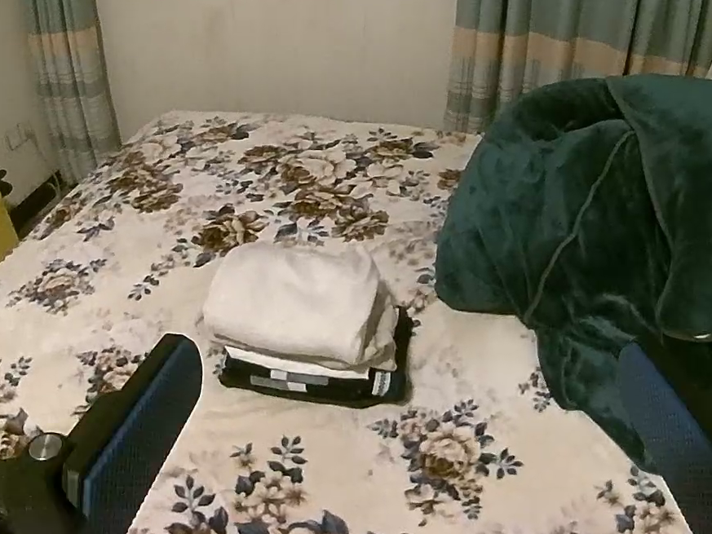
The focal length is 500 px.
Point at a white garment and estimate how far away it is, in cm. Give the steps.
Location: (310, 304)
Edges: (205, 300), (394, 309)
Apparent size = √((394 − 205)² + (309 − 300)²) = 189 px
Actual size ≈ 31.2 cm
Distance from the camera = focal length × actual size ÷ apparent size = 500 × 31.2 ÷ 189 = 82.5 cm
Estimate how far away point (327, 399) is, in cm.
78.9
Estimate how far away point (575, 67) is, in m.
1.65
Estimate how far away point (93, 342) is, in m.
0.85
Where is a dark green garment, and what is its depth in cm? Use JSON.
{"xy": [613, 212], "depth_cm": 94.8}
